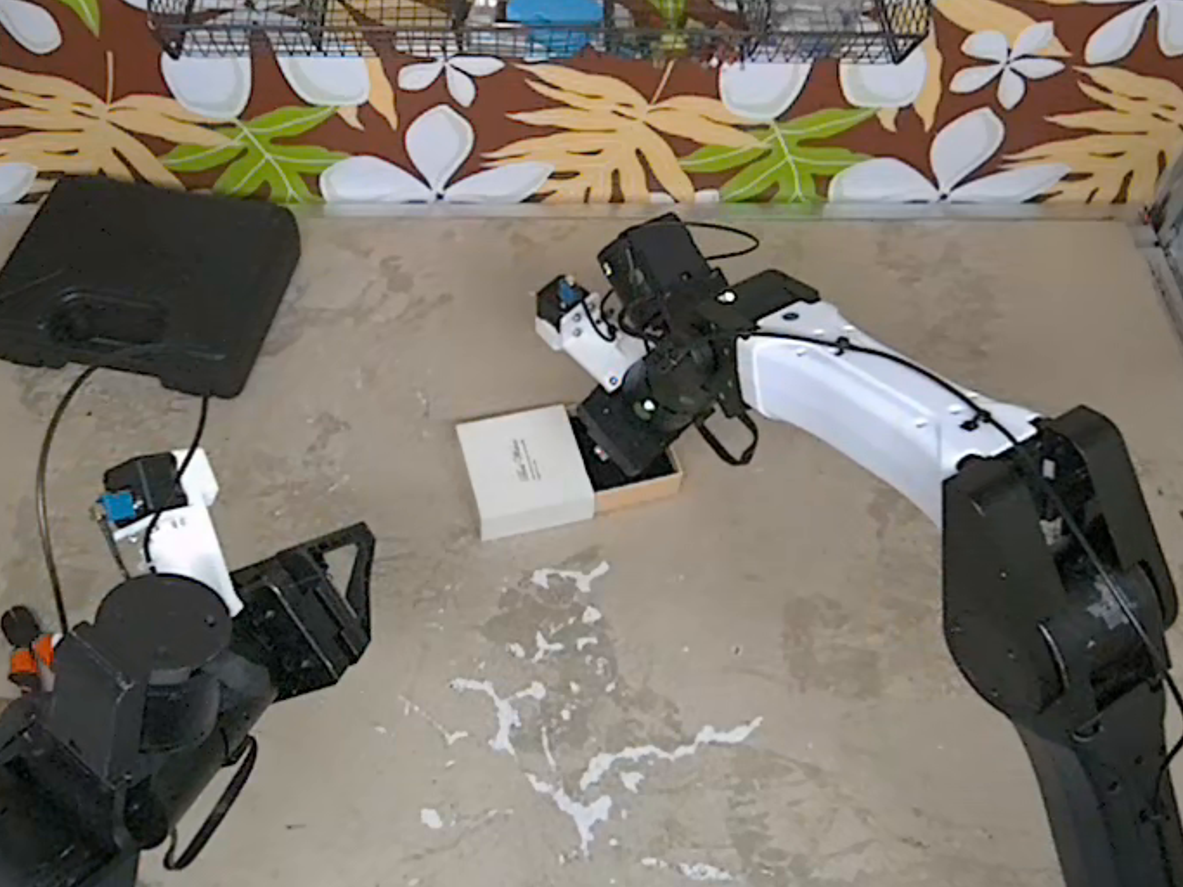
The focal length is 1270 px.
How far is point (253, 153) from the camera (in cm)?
121.6
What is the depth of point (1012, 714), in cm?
60.6
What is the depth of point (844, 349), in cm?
69.5
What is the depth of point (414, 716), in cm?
91.9
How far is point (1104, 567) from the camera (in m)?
0.601
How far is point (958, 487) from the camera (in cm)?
58.7
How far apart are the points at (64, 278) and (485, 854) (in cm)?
59.5
